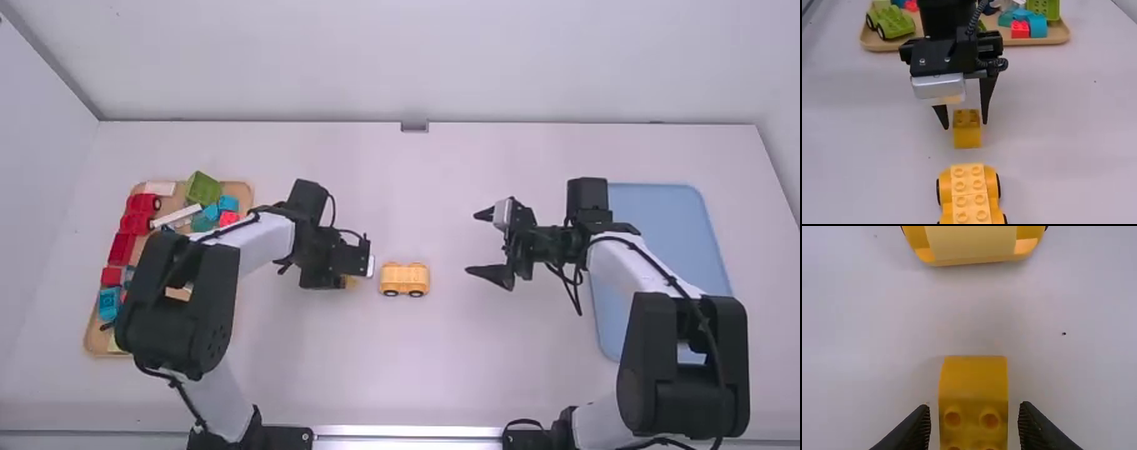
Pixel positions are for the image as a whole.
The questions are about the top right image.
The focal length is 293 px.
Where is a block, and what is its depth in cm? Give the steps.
Pixel: (967, 129)
Edge pixels: (967, 109), (967, 148)
Size in pixels = 148 - 109 = 39 px
True size ≈ 4.9 cm
Depth = focal length * true size / size in pixels = 293 * 4.9 / 39 = 36.8 cm
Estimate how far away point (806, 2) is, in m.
0.57
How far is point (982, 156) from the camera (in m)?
0.34
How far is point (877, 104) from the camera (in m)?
0.40
